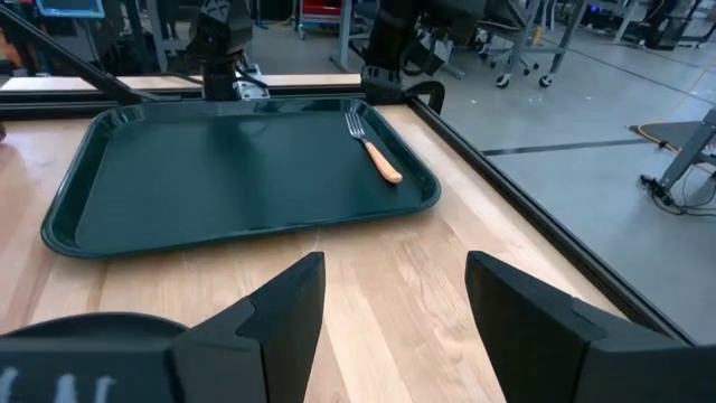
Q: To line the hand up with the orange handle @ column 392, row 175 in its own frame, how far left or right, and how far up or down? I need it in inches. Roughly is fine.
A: Right by 1 in and down by 3 in.
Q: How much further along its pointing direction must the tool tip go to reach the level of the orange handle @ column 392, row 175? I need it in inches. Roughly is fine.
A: Roughly 15 in.
